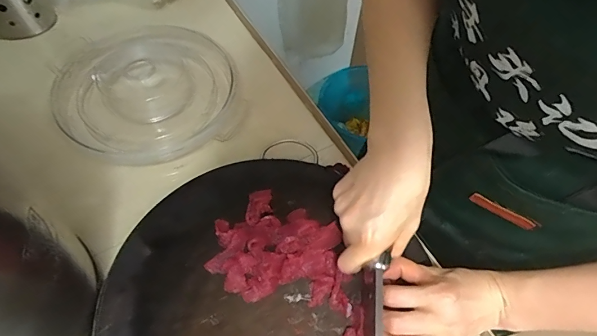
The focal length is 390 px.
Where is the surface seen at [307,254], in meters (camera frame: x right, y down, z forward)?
(0.009, 0.090, 0.414)

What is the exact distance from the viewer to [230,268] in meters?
0.401

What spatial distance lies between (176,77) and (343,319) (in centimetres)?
42.6

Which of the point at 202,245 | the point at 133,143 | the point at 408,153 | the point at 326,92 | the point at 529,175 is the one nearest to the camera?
the point at 408,153

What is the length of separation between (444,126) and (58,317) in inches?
16.12

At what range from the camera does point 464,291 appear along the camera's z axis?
353mm

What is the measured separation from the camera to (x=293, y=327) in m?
0.385

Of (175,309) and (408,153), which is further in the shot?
(175,309)

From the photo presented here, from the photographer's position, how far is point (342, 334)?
38.3cm

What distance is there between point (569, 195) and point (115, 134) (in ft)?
1.750

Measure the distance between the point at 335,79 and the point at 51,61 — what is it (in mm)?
895

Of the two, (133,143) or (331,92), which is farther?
(331,92)

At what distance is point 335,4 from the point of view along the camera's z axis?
0.982m

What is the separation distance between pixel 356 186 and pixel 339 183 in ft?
0.081

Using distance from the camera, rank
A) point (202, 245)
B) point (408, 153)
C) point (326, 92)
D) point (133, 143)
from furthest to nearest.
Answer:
point (326, 92), point (133, 143), point (202, 245), point (408, 153)

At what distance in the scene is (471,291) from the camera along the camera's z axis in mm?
358

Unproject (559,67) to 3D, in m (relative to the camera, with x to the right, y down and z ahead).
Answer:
(0.163, -0.063, 0.248)

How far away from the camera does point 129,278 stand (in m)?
0.397

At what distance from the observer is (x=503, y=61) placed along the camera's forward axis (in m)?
0.283

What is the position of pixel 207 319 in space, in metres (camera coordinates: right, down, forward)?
(-0.089, 0.147, 0.383)

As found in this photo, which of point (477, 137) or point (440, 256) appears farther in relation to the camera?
point (440, 256)

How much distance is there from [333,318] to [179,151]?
287 mm

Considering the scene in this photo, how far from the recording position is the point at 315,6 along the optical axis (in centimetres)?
95.7
